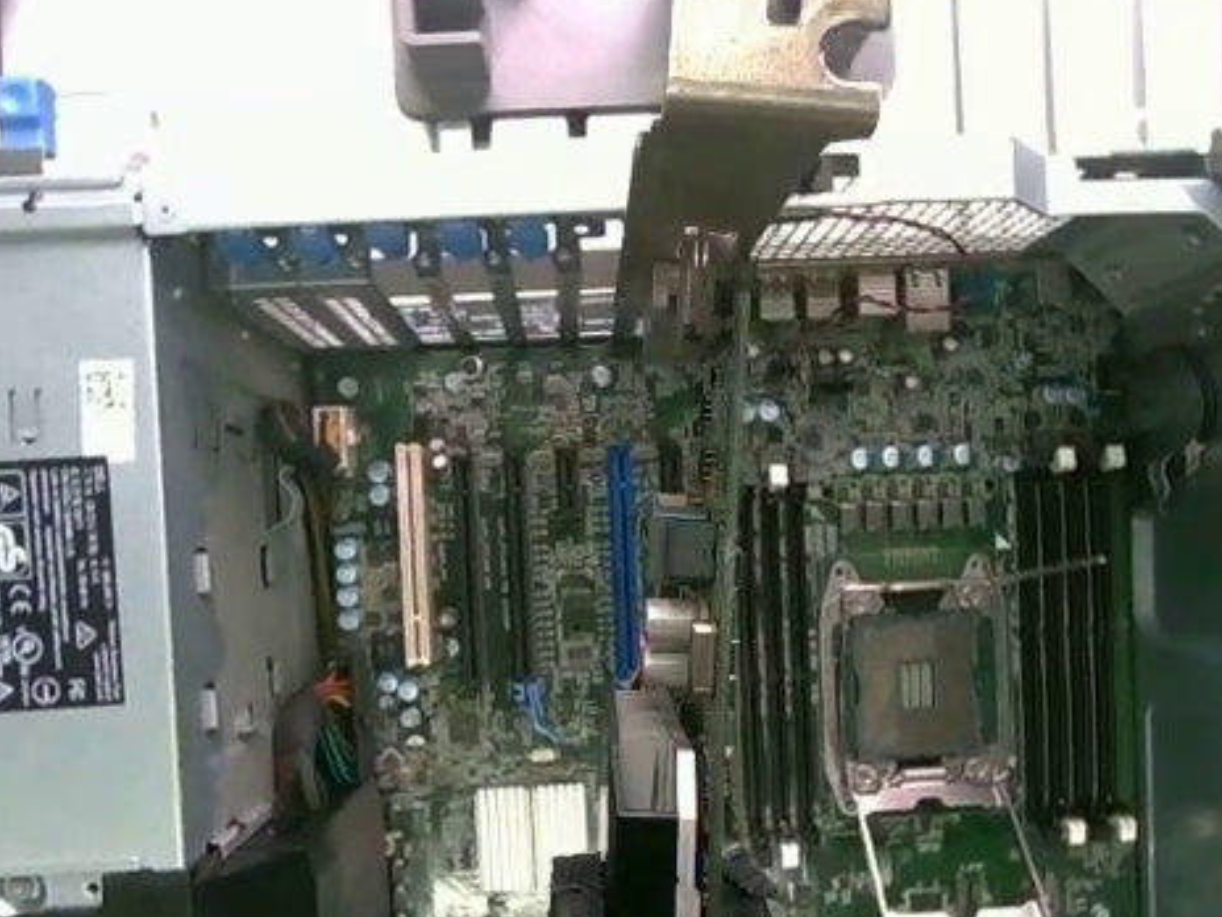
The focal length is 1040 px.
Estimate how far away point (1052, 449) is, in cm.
41.6
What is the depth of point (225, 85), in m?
0.421
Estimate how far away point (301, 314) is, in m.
0.336
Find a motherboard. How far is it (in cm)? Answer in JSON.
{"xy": [928, 770], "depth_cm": 41.5}
